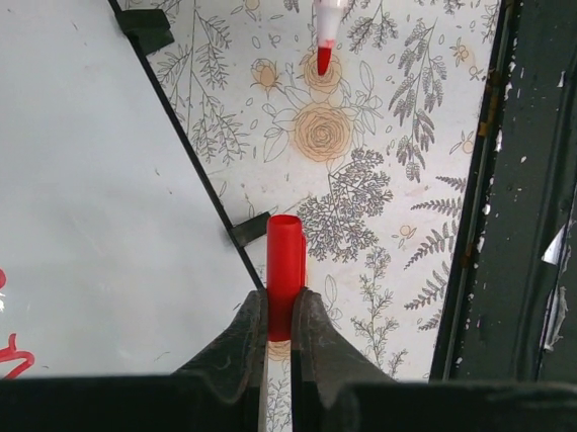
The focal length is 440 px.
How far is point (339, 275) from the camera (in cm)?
31.5
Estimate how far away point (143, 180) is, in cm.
24.8
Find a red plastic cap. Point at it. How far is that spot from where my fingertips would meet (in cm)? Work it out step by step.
Where the fingertips would meet: pixel (287, 303), depth: about 14.9 cm
Red plastic cap: pixel (286, 242), depth: about 13.5 cm
Ahead = object depth - fingertip depth = 13.5 - 14.9 = -1.4 cm
Right of the fingertips: about 0.0 cm
Down from the fingertips: about -2.0 cm
Distance = sqrt(ahead^2 + right^2 + down^2) = sqrt((-1.4)^2 + 0.0^2 + (-2.0)^2) = 2.4 cm
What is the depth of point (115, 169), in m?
0.24
